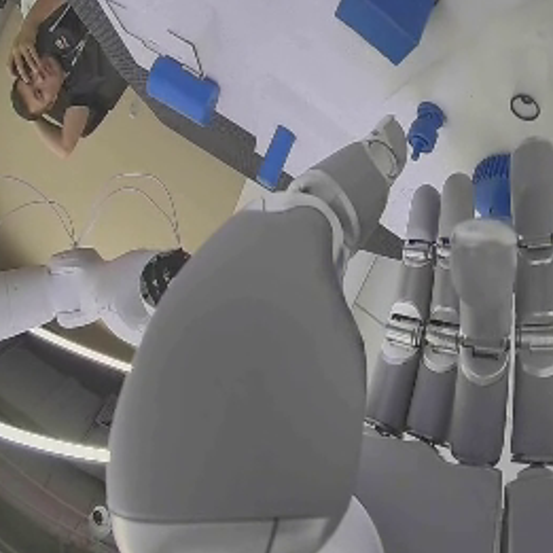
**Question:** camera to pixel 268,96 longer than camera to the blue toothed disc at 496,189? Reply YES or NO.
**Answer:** YES.

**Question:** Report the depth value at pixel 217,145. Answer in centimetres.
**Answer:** The camera is 53.2 centimetres from pixel 217,145.

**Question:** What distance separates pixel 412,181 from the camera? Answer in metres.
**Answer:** I'd estimate 0.176 metres.

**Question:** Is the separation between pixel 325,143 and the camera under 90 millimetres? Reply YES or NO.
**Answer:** NO.

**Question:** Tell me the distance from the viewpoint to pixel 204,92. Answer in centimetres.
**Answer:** Its depth is about 22.4 centimetres.

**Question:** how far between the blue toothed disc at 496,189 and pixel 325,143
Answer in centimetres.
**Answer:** Somewhere around 11.6 centimetres.

